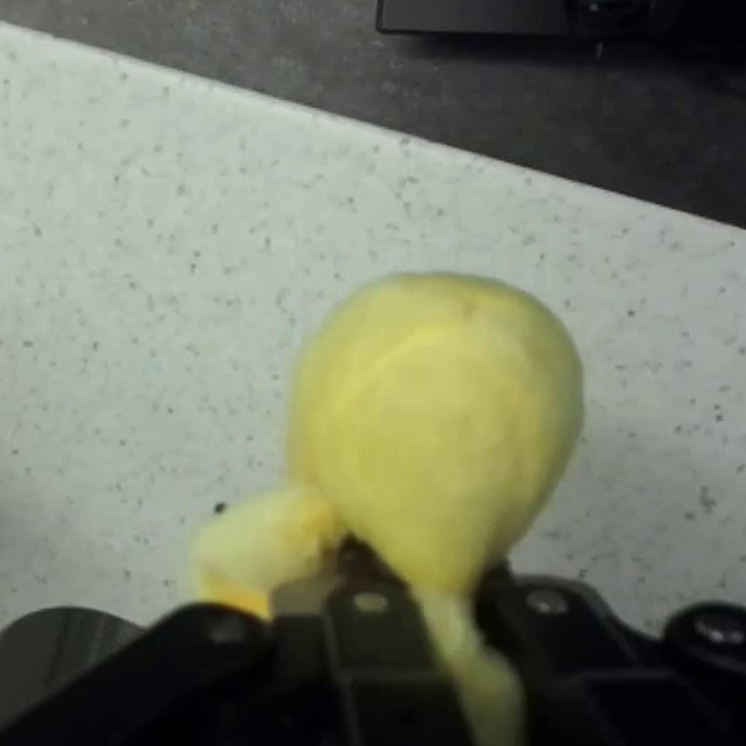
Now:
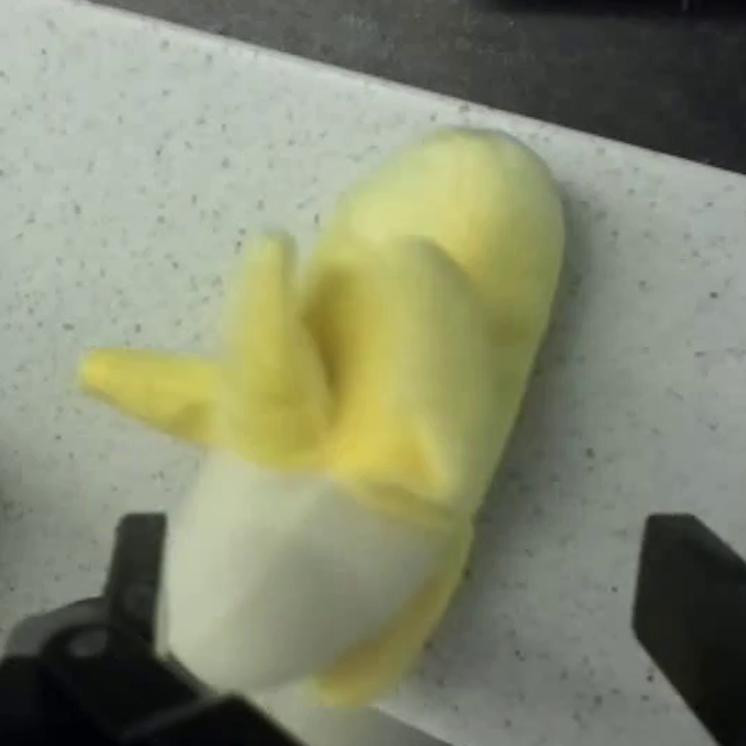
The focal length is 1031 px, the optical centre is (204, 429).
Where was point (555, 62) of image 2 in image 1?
[477, 106]
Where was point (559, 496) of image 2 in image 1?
hidden
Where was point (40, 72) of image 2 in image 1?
[1, 100]
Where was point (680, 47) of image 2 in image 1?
[593, 93]
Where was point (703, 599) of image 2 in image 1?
on the gripper
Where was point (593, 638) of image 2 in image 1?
hidden
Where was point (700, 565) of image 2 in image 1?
on the gripper
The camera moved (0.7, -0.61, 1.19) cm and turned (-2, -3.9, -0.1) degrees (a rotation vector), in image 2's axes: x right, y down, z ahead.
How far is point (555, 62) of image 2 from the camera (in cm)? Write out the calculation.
Same point in image 1: (477, 106)
Lens distortion: small
Without the rotation = (477, 106) rotated by (2, 3.9, 0.1) degrees = (558, 59)
Parallax in x = 558 - 555 = 3 px, too small to triangulate
Depth by eye: about 94.3 cm
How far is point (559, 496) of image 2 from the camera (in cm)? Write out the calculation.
Same point in image 1: hidden, so can't triangulate
Depth by eye: about 23.8 cm
